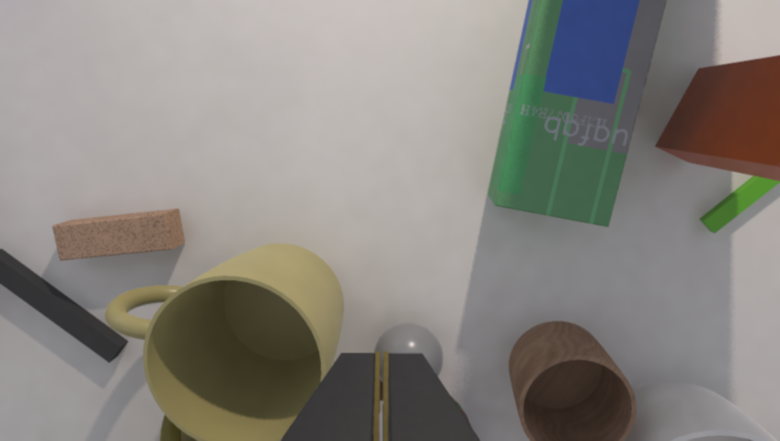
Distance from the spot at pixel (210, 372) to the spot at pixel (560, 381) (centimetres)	20
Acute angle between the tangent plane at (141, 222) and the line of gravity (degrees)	89
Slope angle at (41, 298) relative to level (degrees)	1
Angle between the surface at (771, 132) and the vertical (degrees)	0
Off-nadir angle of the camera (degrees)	11
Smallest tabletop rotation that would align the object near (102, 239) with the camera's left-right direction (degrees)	7
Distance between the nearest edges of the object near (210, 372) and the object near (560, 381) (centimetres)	10
